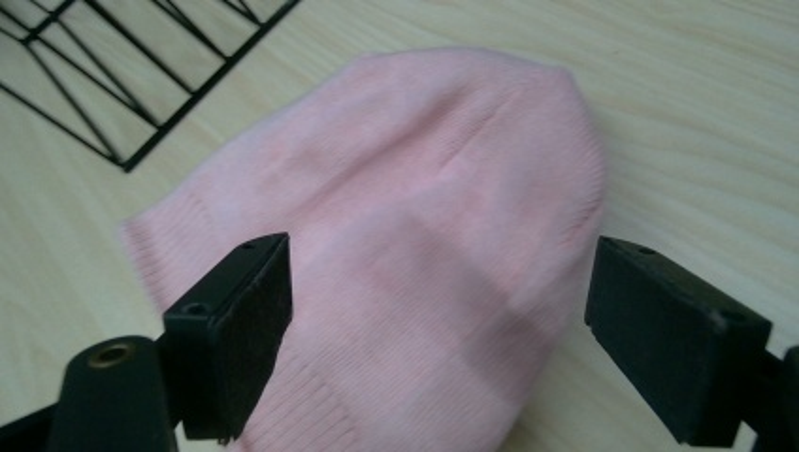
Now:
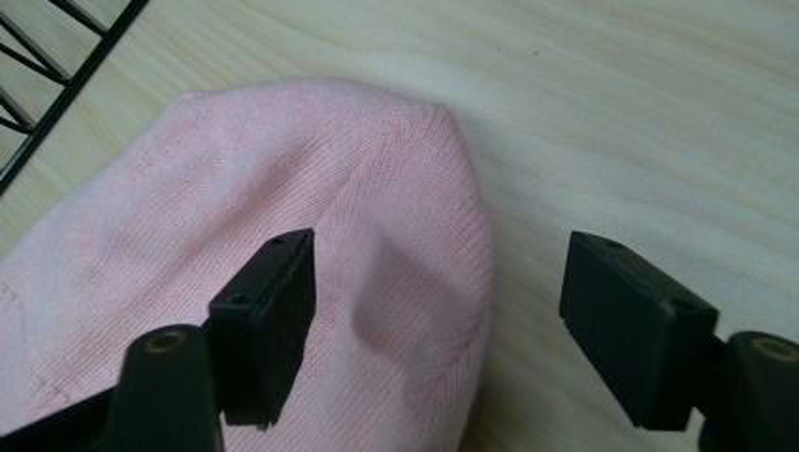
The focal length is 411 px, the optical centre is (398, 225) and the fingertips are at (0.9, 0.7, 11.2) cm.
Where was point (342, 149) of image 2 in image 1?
[492, 92]
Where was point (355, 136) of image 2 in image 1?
[503, 84]
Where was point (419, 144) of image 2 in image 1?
[551, 90]
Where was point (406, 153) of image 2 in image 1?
[540, 95]
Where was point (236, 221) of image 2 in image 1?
[399, 144]
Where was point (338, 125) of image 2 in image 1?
[490, 75]
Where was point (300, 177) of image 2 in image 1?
[456, 113]
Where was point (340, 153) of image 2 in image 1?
[490, 95]
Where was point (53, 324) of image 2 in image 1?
[239, 217]
